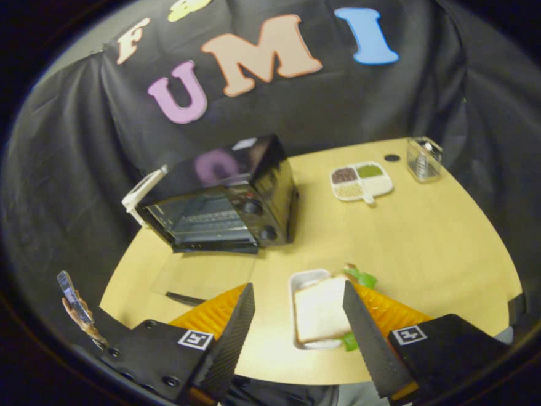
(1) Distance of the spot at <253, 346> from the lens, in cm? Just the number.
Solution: 27.7
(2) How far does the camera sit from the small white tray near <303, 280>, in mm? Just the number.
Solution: 312
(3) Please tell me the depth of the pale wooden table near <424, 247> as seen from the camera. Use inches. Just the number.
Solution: 11.9
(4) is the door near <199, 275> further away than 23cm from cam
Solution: yep
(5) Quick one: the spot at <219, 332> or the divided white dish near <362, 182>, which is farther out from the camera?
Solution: divided white dish near <362, 182>
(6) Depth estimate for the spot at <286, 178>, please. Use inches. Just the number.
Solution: 19.2
